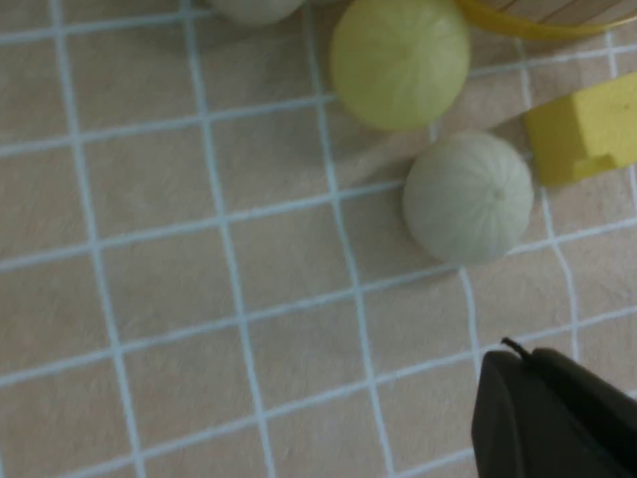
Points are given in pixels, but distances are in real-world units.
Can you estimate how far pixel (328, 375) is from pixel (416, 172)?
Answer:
9.1cm.
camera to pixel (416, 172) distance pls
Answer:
25.0cm.
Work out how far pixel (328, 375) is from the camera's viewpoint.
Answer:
24.9cm.
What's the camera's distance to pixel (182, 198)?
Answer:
23.5cm.
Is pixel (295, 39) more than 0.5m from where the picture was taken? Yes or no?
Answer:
No.
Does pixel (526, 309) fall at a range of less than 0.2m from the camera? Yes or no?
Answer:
No.
